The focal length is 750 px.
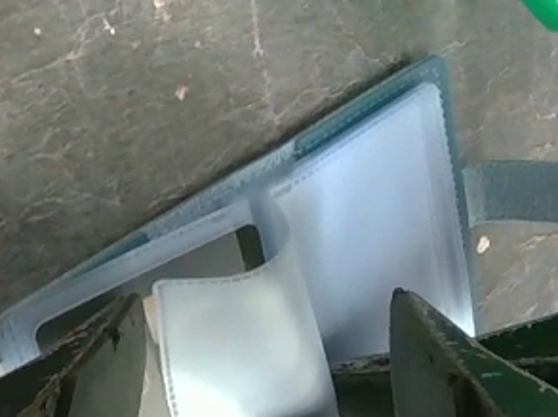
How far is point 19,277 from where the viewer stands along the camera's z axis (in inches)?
5.56

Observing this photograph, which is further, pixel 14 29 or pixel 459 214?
pixel 459 214

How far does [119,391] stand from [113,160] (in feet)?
0.160

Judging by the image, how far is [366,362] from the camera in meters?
0.194

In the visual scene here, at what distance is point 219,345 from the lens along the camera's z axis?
0.547 ft

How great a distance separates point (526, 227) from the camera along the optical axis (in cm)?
27.1

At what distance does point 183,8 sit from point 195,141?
2.8 centimetres

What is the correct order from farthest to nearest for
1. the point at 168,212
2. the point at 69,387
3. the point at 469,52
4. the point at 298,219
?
1. the point at 469,52
2. the point at 298,219
3. the point at 168,212
4. the point at 69,387

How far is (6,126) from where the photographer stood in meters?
0.134

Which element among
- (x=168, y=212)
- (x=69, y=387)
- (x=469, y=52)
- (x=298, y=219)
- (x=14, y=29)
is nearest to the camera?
(x=69, y=387)

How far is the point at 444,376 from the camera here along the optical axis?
4.00 inches

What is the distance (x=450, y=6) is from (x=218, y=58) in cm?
8.5

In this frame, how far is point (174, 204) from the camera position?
16.3 cm

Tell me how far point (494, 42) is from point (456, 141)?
0.114 ft

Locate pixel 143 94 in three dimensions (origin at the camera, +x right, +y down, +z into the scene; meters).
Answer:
(-0.027, -0.023, 0.152)

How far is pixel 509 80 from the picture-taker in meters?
0.245

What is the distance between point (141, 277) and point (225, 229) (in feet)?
0.079

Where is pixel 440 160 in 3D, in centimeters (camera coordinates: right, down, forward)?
(4.8, -1.4, 22.2)

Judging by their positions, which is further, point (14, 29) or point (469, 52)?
point (469, 52)

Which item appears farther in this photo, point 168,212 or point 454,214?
point 454,214

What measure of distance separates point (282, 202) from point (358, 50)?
0.046 meters

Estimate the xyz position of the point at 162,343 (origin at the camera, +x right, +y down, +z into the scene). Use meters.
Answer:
(-0.024, 0.028, 0.156)

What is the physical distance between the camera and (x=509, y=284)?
27.2cm
